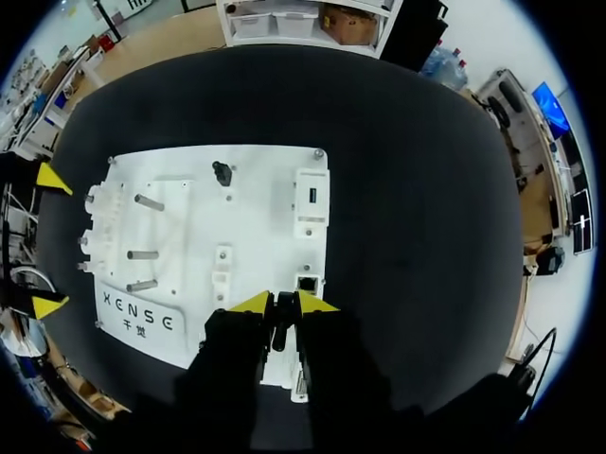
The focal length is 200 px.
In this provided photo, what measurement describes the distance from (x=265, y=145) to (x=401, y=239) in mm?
172

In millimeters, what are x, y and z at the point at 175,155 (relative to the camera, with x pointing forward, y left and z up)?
(192, 133, 75)

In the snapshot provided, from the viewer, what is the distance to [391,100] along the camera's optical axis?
0.718ft

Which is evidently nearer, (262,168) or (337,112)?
(262,168)

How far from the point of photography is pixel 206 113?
0.683ft

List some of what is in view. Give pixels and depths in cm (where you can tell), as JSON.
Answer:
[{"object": "white board", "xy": [257, 214], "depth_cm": 18.2}, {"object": "small square socket", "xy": [309, 282], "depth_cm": 15.8}, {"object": "taller white block", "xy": [311, 200], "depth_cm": 16.6}, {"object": "Ethernet cable", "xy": [280, 324]}]

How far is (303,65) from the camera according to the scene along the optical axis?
0.226 m

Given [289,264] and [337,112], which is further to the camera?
[337,112]

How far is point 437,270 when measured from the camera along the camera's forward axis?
18.2 cm

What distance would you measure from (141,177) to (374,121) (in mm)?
292

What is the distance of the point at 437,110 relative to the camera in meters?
0.222

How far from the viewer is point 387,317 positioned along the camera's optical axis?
0.174m

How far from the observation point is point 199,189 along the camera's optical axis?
186 millimetres

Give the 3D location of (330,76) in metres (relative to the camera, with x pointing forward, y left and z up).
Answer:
(0.223, -0.054, 0.204)

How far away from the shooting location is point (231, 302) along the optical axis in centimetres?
16.9

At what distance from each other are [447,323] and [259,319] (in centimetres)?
24.7

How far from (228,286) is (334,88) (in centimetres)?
26.6
